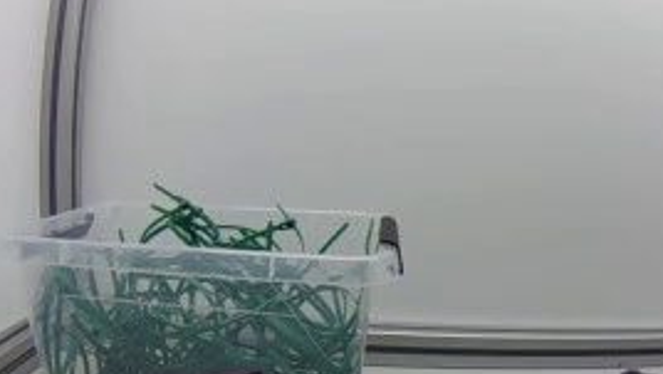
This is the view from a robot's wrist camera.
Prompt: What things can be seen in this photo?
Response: A clear plastic bin, green plastic strips, metal framing and a pale wall

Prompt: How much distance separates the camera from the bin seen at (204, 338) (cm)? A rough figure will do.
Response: 34

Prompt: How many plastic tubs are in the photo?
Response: One tub

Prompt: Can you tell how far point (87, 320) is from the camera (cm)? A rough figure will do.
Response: 35

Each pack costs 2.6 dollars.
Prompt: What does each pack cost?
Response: Each pack costs 2.6 dollars.

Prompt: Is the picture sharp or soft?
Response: The picture is somewhat soft and blurry, with little fine detail.

